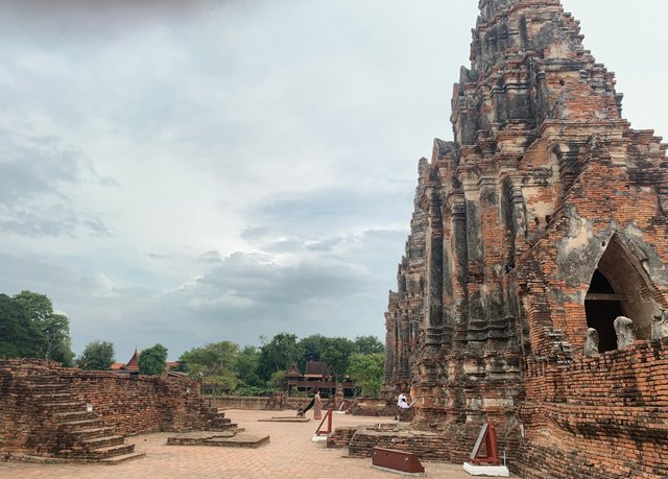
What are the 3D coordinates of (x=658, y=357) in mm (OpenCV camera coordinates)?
(3894, 1417, 6051)

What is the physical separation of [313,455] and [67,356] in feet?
177

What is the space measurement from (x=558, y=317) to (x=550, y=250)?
146cm

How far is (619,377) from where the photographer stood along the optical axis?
22.6ft

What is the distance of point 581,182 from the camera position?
440 inches

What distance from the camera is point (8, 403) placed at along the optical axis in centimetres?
1165

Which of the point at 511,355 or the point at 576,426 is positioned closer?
the point at 576,426

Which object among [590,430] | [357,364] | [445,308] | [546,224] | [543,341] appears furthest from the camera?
[357,364]

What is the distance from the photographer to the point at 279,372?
68.8m

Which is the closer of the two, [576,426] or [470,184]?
[576,426]

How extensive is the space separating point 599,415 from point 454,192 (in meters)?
9.43

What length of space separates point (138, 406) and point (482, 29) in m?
18.4

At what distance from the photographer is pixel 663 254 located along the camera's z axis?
10.9 m

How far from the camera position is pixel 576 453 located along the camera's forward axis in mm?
8031

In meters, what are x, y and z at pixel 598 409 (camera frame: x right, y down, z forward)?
(3.85, 2.47, 7.32)

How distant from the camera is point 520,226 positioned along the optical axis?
43.8ft

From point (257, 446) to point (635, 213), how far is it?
11727 millimetres

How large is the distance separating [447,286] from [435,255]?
1416 mm

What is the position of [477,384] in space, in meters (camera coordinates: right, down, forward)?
(3.54, 3.58, 12.41)

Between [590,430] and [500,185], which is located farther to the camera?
[500,185]

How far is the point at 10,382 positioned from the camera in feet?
38.9

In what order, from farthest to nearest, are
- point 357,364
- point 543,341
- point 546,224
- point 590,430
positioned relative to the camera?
point 357,364 → point 546,224 → point 543,341 → point 590,430

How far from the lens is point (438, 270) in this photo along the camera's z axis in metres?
17.3
